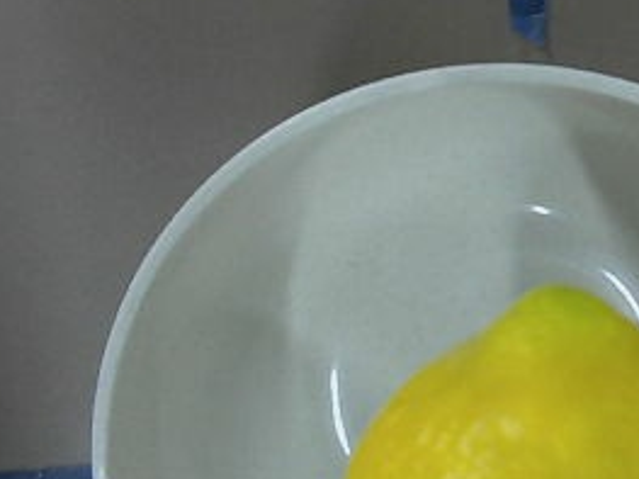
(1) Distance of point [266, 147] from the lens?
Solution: About 0.200 m
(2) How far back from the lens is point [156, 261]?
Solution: About 0.208 m
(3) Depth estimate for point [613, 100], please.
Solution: About 0.182 m
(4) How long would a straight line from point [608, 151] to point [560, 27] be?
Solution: About 0.033 m
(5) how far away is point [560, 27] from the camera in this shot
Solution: About 0.250 m
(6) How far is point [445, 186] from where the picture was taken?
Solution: About 0.253 m
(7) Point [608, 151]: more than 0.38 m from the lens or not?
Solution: No
